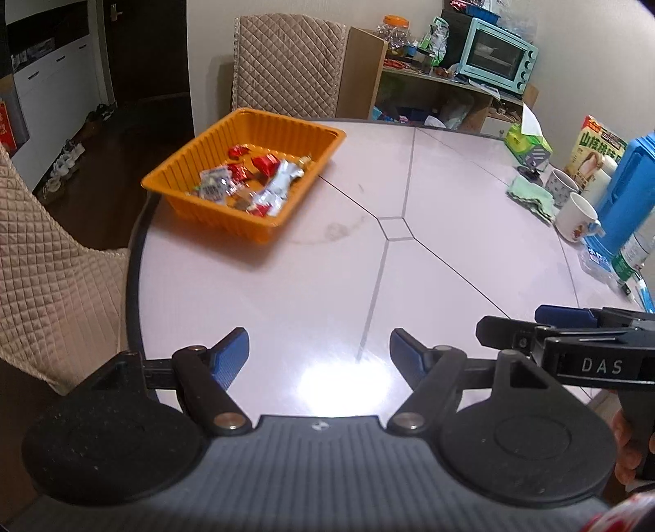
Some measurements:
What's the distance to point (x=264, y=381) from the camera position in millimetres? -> 284mm
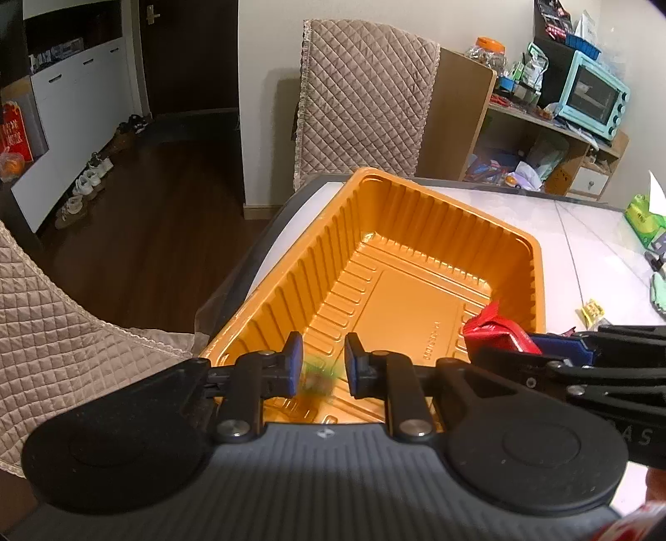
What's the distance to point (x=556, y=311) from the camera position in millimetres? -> 298mm
